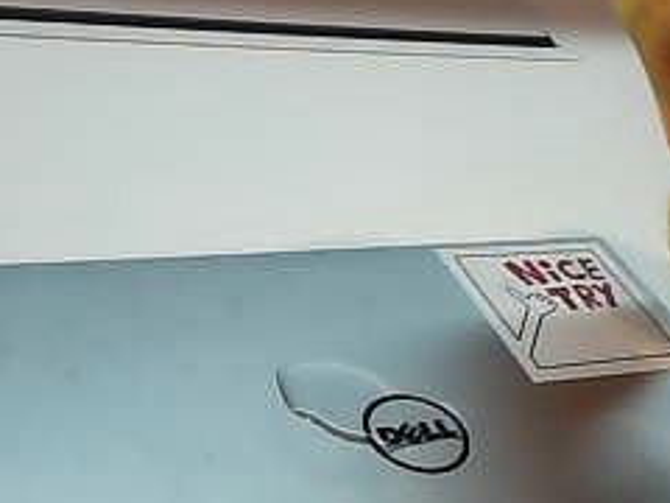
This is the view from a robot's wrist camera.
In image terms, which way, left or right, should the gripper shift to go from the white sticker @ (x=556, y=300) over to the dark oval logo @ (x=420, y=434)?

left

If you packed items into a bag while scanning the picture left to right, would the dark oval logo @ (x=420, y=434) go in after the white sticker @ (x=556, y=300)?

no

